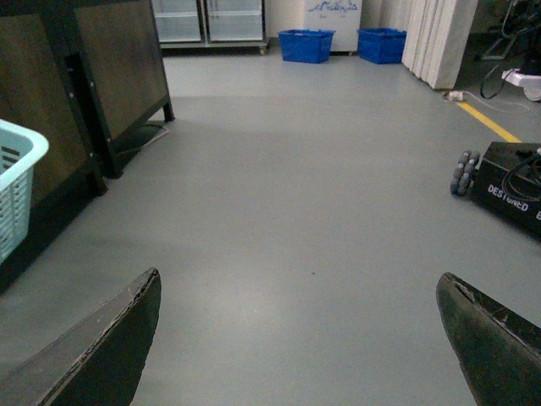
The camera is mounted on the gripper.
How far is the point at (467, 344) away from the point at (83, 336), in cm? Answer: 9.1 cm
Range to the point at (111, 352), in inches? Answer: Estimated at 2.8 in.
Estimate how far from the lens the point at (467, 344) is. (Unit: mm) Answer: 85 mm from the camera.
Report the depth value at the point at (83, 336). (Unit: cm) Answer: 7.0 cm, roughly.
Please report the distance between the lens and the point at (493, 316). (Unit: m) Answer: Estimated at 0.077 m.
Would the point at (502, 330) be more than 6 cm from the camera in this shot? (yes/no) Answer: Yes.
